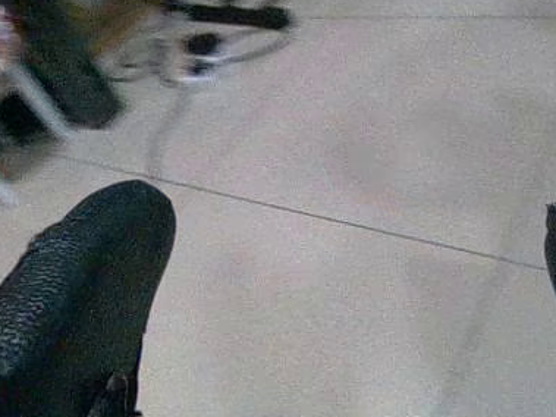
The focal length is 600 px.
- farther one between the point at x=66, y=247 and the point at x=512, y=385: the point at x=512, y=385
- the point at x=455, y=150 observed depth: 0.894 m
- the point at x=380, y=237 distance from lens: 0.845 m
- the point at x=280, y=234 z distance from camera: 0.910 m
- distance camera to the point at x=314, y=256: 0.862 m
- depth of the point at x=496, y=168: 0.848 m
